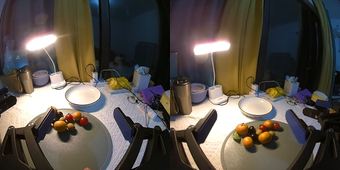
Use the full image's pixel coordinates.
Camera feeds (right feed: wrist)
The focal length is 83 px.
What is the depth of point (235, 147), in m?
0.203
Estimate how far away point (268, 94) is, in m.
0.580
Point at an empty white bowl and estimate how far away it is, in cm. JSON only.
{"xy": [255, 106], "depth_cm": 45.2}
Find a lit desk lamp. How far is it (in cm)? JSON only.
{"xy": [212, 47], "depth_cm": 27.4}
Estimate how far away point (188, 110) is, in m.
0.283
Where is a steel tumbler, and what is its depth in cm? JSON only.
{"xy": [182, 95], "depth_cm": 24.7}
